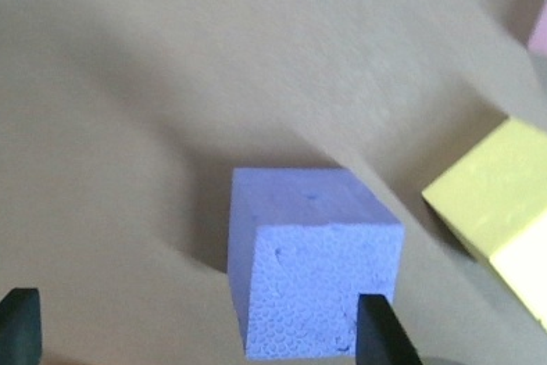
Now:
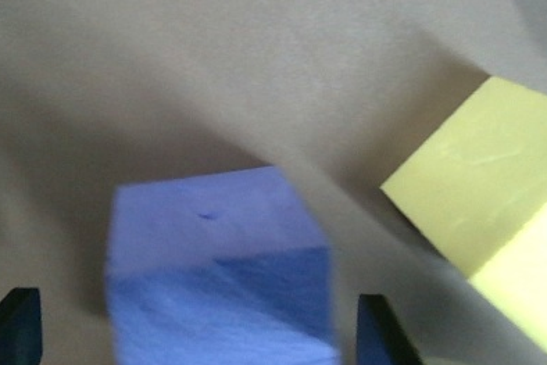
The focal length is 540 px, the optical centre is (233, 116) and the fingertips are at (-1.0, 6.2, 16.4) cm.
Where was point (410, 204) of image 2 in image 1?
[445, 206]
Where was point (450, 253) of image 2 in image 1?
[476, 241]
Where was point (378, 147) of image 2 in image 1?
[422, 163]
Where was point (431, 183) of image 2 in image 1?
[462, 192]
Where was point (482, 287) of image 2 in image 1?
[496, 268]
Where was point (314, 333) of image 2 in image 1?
[383, 285]
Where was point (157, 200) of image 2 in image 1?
[268, 182]
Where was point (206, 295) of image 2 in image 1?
[318, 248]
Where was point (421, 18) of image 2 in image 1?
[464, 71]
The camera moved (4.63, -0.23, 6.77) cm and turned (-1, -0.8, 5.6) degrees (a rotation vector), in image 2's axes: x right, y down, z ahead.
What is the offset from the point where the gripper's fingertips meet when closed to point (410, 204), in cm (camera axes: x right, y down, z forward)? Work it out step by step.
In image 1: (445, 206)
Lens distortion: small
Corrected for the turn = (445, 206) rotated by (1, 0.8, -5.6) degrees = (461, 175)
Parallax in x = 461 − 410 = 51 px
Pixels from centre = 461 − 233 = 228 px
Depth = (focal length × move right − pixels from centre × move ahead) ÷ parallax = (540 × 4.63 − 228 × 6.77) ÷ 51 = (2500.2 − 1543.56) ÷ 51 = 956.64 ÷ 51 = 18.8 cm
Right of the camera = (x − centre x) × depth ÷ focal length = (410 − 233) × 18.8 ÷ 540 = 6.2 cm
Down from the camera = (y − centre y) × depth ÷ focal length = (204 − 116) × 18.8 ÷ 540 = 3.1 cm
From the fingertips = (right, down, depth) − fingertips = (6.2, 3.1, 18.8) − (-1.0, 6.2, 16.4) = (7.2, -3.1, 2.4) cm
Between the fingers? no
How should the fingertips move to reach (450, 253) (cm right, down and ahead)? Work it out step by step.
In image 1: (476, 241)
Lens distortion: small
Corrected for the turn = (476, 241) rotated by (1, 0.8, -5.6) degrees = (495, 207)
Parallax in y = 207 − 253 = -46 px
Pixels from centre = 207 − 116 = 91 px
Depth = (focal length × move down − pixels from centre × move ahead) ÷ parallax = (540 × (-0.23) − 91 × 6.77) ÷ (-46) = (-124.2 − 616.07) ÷ (-46) = -740.27 ÷ (-46) = 16.1 cm
Right of the camera = (x − centre x) × depth ÷ focal length = (450 − 233) × 16.1 ÷ 540 = 6.5 cm
Down from the camera = (y − centre y) × depth ÷ focal length = (253 − 116) × 16.1 ÷ 540 = 4.1 cm
From the fingertips = (right, down, depth) − fingertips = (6.5, 4.1, 16.1) − (-1.0, 6.2, 16.4) = (7.5, -2.1, -0.3) cm
Between the fingers? no
